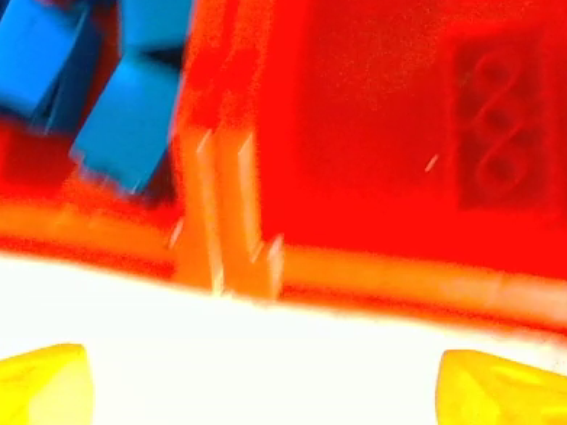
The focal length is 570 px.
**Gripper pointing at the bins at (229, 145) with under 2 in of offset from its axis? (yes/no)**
Yes

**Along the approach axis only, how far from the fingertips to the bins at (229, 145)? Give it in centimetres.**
Approx. 6 cm

